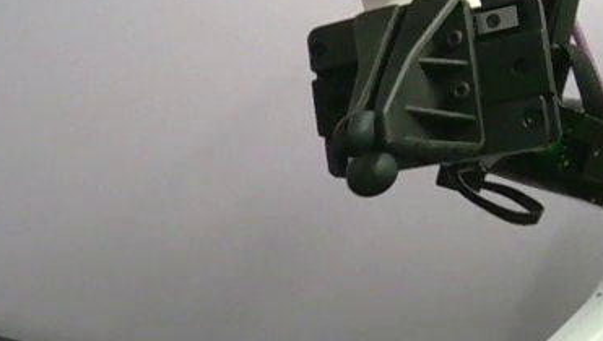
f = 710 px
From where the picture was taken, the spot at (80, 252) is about 867 millimeters away.
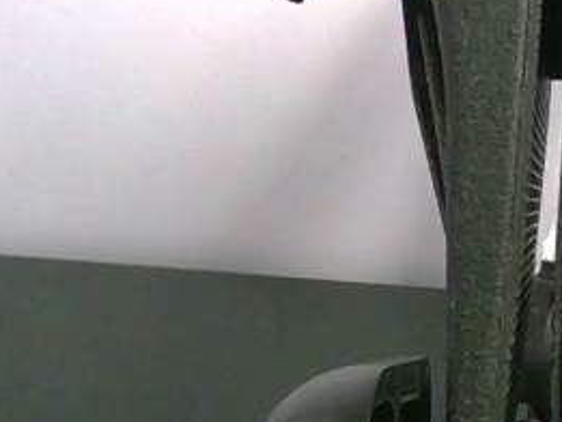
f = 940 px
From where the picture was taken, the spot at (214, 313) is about 746 millimeters away.
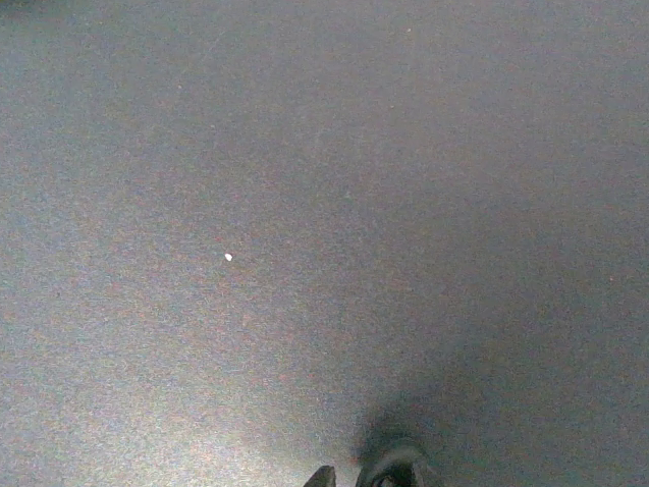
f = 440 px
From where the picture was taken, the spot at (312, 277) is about 131 millimeters away.
